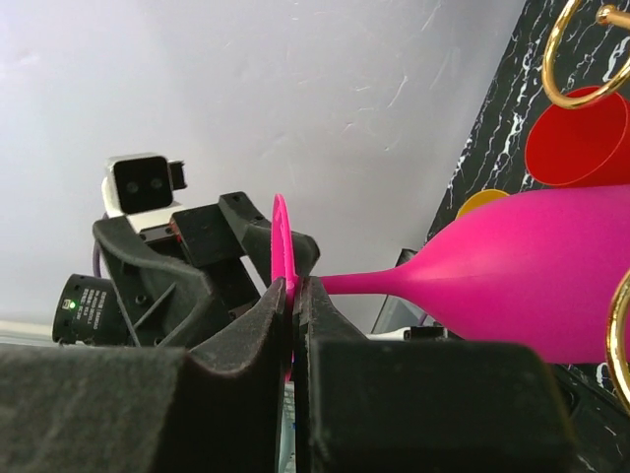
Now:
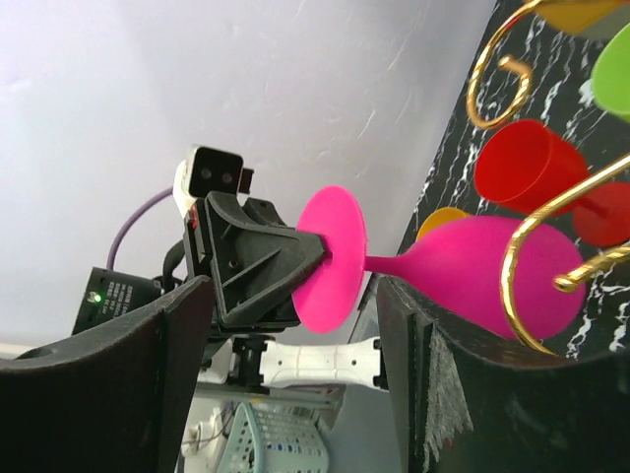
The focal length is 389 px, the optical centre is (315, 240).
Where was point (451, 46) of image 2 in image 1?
[495, 0]
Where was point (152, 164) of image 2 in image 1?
[169, 141]
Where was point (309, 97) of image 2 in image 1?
[335, 63]
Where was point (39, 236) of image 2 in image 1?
[59, 217]
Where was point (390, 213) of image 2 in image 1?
[421, 189]
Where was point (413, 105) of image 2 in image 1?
[450, 70]
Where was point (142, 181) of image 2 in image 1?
hidden
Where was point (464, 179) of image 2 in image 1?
[505, 153]
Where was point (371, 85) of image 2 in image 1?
[403, 48]
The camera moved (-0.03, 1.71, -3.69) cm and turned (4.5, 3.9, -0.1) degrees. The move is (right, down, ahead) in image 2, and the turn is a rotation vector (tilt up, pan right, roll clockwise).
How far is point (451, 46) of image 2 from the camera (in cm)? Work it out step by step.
In image 1: (495, 0)
Lens distortion: small
Without the rotation = (495, 0) rotated by (-4.5, -3.9, 0.1) degrees = (457, 46)
Parallax in x = 457 - 451 = 6 px, too small to triangulate
Depth ≈ 72.1 cm
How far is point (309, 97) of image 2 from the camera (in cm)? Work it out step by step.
In image 1: (335, 63)
Lens distortion: small
Without the rotation = (335, 63) rotated by (-4.5, -3.9, 0.1) degrees = (309, 99)
Parallax in y = 99 - 97 = 2 px, too small to triangulate
Depth ≈ 66.6 cm
